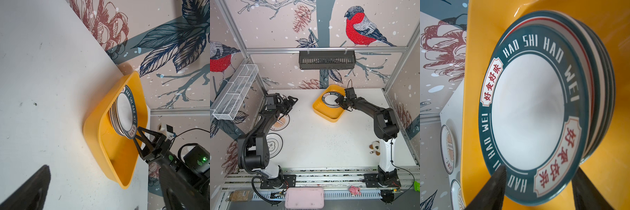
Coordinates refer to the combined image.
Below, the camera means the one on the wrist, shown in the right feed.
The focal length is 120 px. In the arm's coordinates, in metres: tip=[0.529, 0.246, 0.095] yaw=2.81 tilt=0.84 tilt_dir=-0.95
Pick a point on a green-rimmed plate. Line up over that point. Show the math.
Green-rimmed plate: at (527, 112)
Where the gripper would land: (544, 166)
Error right in the picture ≈ -0.034 m
Error up in the picture ≈ 0.040 m
Picture right, in the arm's axes = (cos(yaw), sin(yaw)) = (cos(2.81), sin(2.81)) = (-0.946, 0.326)
Picture up, in the arm's axes = (-sin(yaw), cos(yaw)) = (-0.326, -0.946)
Move = error right * picture right + error up * picture up = -0.034 * (-0.946, 0.326) + 0.040 * (-0.326, -0.946) = (0.019, -0.049) m
Goal = tip + move = (0.529, 0.246) + (0.019, -0.049) = (0.548, 0.197) m
Distance to move = sqrt(0.019^2 + (-0.049)^2) = 0.053 m
Lined up before the move (within 0.02 m)? 0.053 >= 0.02, so no
